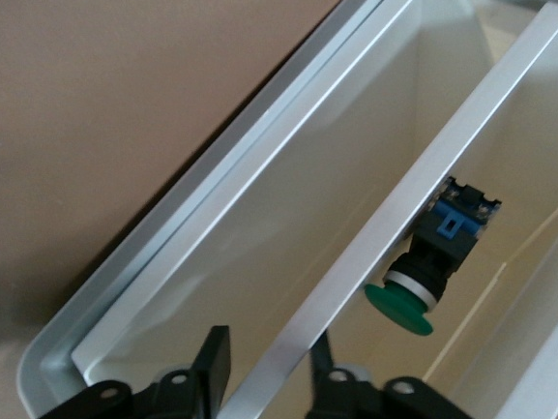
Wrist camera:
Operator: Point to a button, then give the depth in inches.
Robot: (x=429, y=270), 6.7 in
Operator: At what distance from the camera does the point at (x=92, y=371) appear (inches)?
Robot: 6.2 in
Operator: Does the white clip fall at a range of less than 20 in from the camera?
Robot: not in frame
